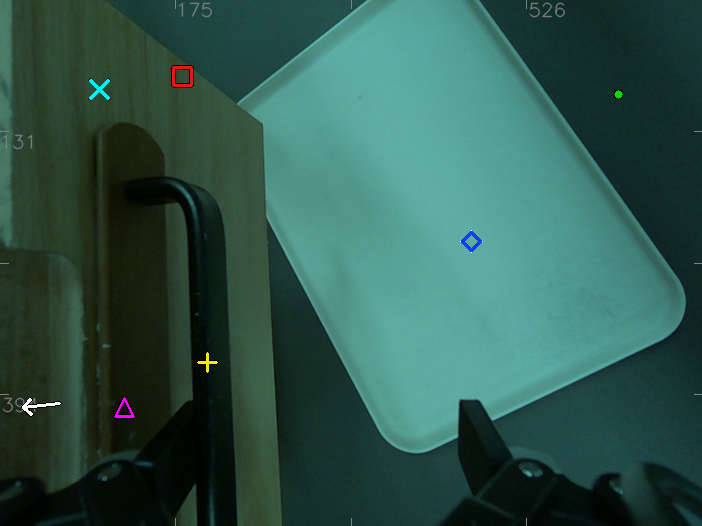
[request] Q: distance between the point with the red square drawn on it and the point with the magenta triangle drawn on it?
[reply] My estimate is 5.7 in.
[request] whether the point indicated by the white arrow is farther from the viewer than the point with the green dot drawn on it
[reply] No
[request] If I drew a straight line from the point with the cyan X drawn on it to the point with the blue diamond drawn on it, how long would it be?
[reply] Best guess: 11.6 in.
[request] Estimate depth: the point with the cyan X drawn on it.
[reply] 5.9 in from the camera.
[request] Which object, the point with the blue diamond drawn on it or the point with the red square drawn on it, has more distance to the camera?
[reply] Farther: the point with the blue diamond drawn on it
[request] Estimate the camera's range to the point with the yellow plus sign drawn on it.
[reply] The camera is 5.1 in from the point with the yellow plus sign drawn on it.
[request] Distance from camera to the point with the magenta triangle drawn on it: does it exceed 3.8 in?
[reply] Yes
